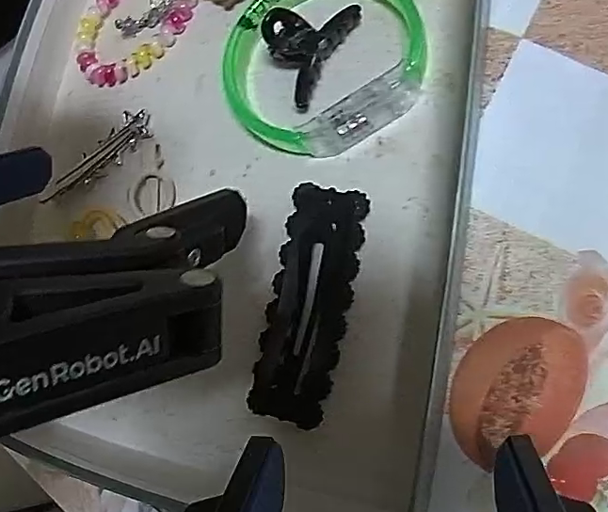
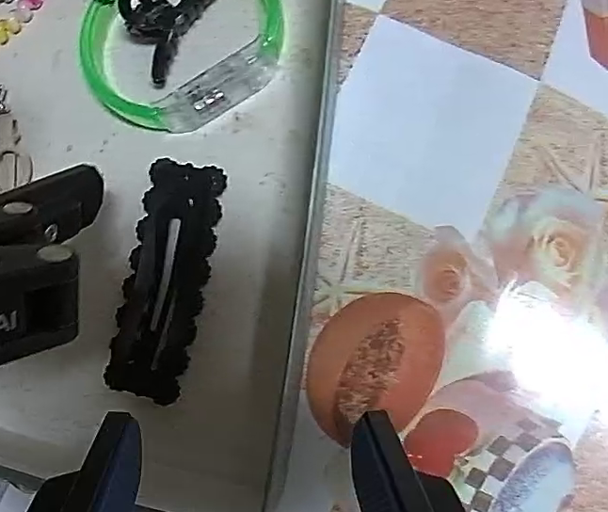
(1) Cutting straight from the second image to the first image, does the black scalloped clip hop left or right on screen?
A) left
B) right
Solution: B
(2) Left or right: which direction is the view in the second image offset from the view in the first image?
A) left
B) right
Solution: B
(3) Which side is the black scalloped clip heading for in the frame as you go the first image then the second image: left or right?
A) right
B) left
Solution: B
